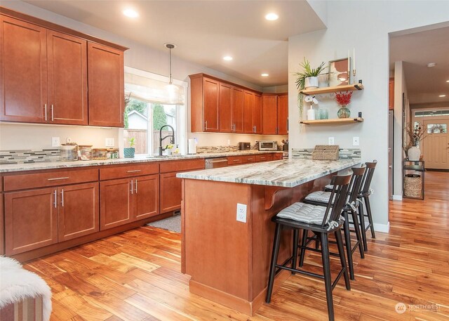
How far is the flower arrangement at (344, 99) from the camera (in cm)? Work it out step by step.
Endpoints: (334, 96), (351, 96)
Actual size ≈ 21.7 cm
Size in pixels = 351 - 334 = 17 px
Focal length ≈ 280 px
Distance = focal length × actual size / size in pixels = 280 × 21.7 / 17 = 357.4 cm
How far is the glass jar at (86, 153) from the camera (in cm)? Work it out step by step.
Endpoints: (85, 144), (85, 160)
Actual size ≈ 19.1 cm
Size in pixels = 160 - 144 = 16 px
Distance = focal length × actual size / size in pixels = 280 × 19.1 / 16 = 334.2 cm
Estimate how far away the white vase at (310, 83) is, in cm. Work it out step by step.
Endpoints: (304, 82), (318, 82)
Actual size ≈ 18.4 cm
Size in pixels = 318 - 304 = 14 px
Distance = focal length × actual size / size in pixels = 280 × 18.4 / 14 = 368.0 cm
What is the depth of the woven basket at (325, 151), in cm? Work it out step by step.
Endpoints: (312, 153), (339, 153)
Actual size ≈ 34.8 cm
Size in pixels = 339 - 312 = 27 px
Distance = focal length × actual size / size in pixels = 280 × 34.8 / 27 = 360.9 cm
